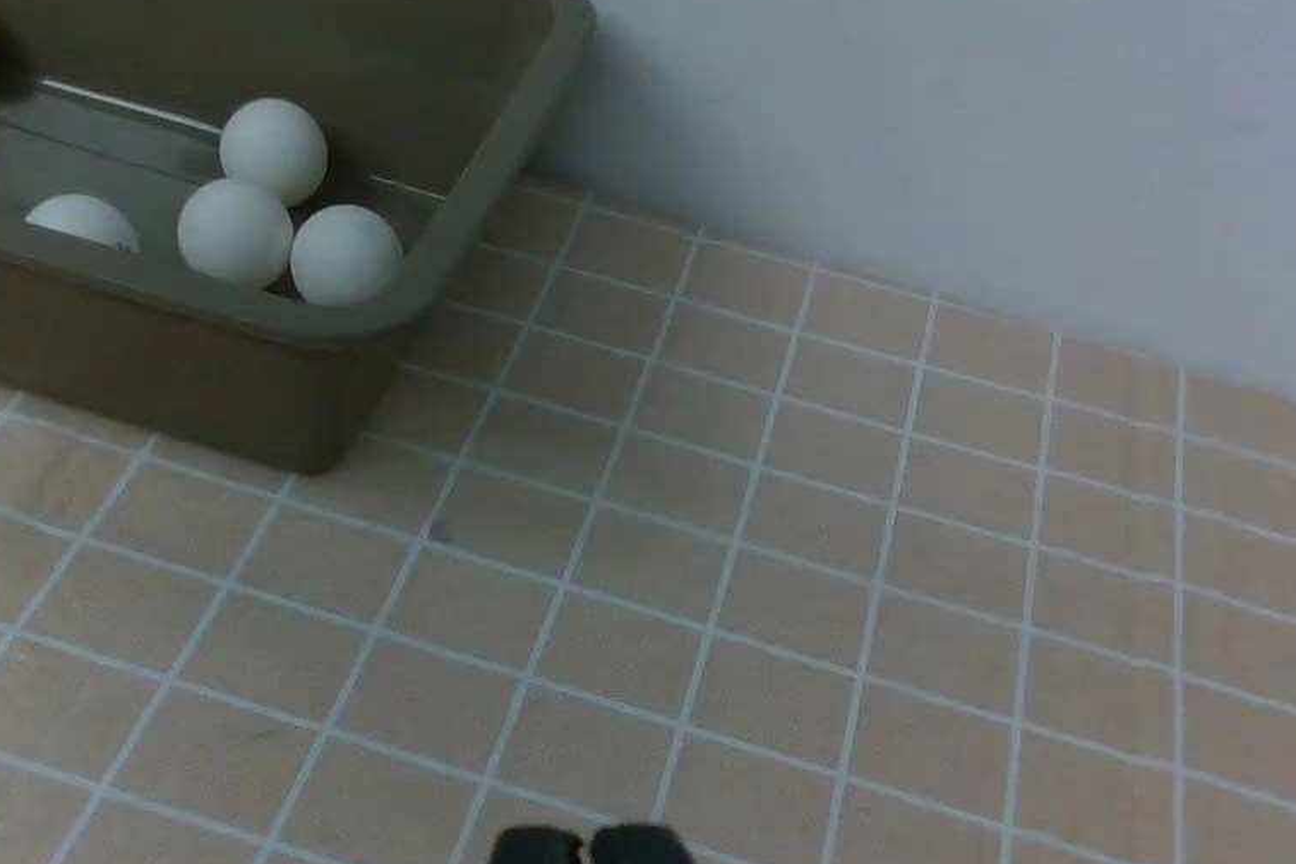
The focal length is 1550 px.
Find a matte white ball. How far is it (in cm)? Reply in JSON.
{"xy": [343, 259], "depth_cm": 54.3}
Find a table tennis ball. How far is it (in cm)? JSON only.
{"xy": [237, 230], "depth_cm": 54.8}
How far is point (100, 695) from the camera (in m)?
0.439
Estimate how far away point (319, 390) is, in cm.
45.9
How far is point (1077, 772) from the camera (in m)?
0.462
